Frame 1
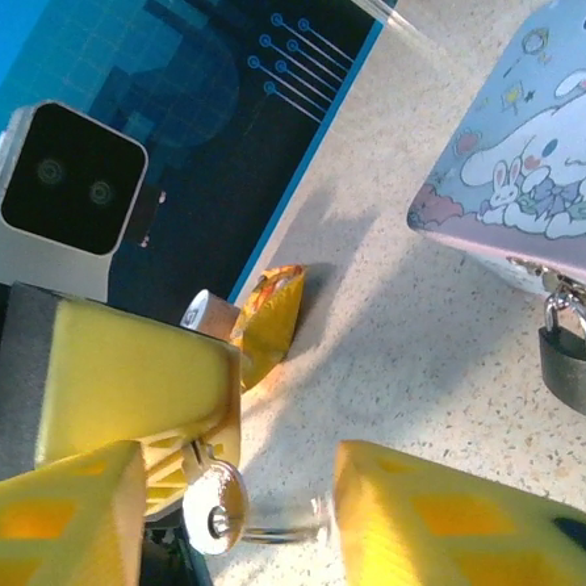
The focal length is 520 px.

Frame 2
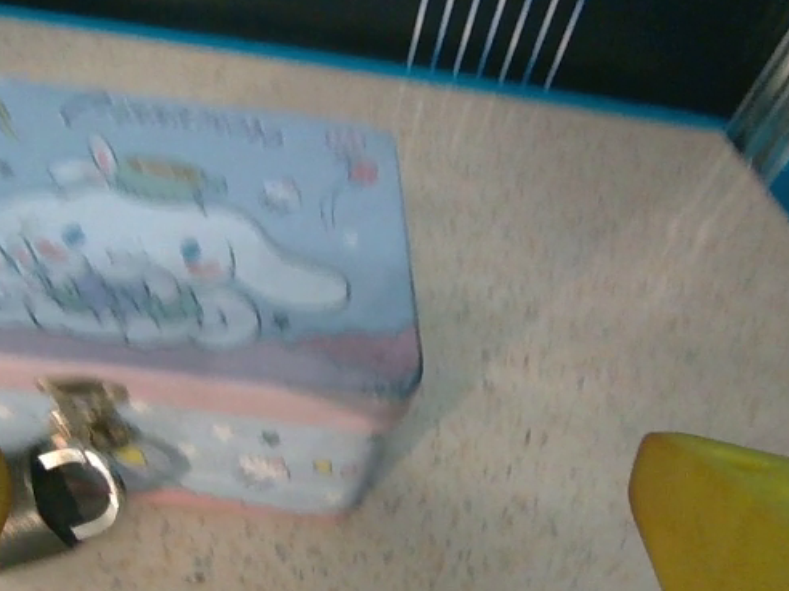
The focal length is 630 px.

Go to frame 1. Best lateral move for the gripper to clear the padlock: left.
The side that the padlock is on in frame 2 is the left.
